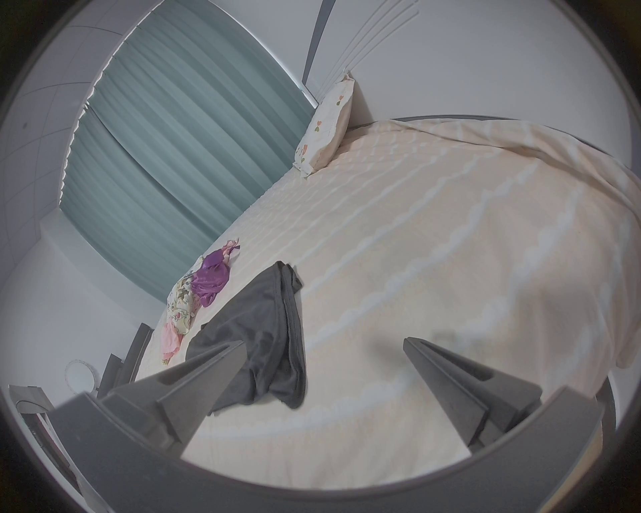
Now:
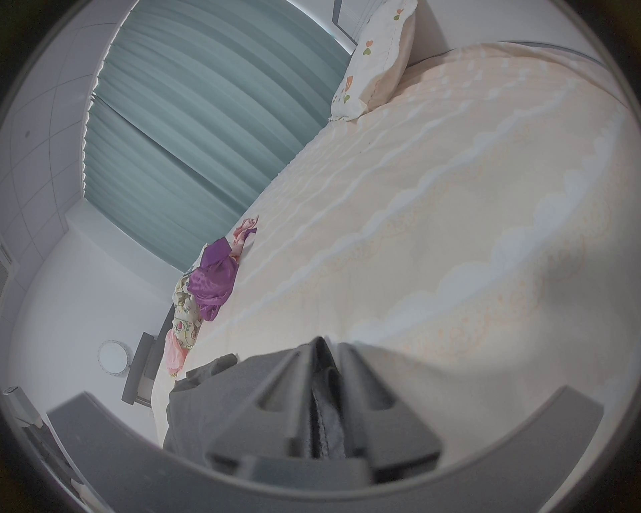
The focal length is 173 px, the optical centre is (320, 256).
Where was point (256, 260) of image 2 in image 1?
[245, 261]
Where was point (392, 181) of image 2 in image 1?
[310, 218]
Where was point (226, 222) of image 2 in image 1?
[198, 247]
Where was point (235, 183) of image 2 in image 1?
[210, 211]
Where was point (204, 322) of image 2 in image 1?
[201, 308]
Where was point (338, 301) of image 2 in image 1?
[287, 258]
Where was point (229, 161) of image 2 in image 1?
[207, 192]
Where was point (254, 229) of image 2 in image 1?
[238, 246]
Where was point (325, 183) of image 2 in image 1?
[285, 217]
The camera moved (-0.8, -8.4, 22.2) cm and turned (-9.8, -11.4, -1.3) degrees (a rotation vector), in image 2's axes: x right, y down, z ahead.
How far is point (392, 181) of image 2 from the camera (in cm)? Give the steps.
Same point in image 1: (310, 218)
Lens distortion: too large to triangulate
Depth by eye ≈ 14.0 cm
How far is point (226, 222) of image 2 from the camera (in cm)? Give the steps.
Same point in image 1: (198, 247)
Lens distortion: too large to triangulate
Depth by eye ≈ 170.4 cm
